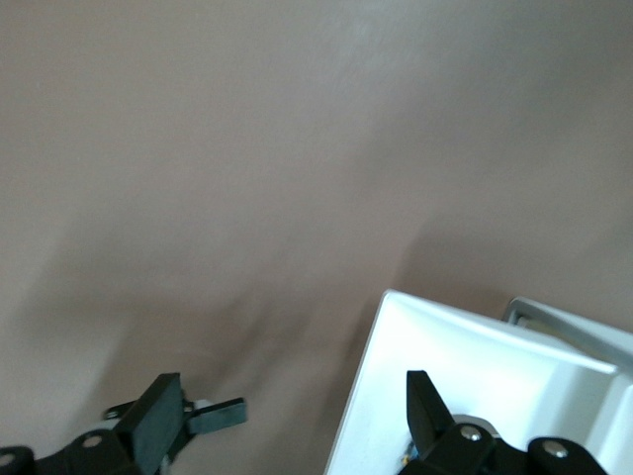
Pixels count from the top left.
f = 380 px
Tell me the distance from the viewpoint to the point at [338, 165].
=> 14.5 inches
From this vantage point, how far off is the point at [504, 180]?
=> 14.7 inches
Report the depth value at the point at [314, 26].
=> 13.8 inches
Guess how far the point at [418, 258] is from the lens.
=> 15.0 inches
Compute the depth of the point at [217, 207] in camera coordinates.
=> 14.5 inches
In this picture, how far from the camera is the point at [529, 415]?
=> 12.8 inches
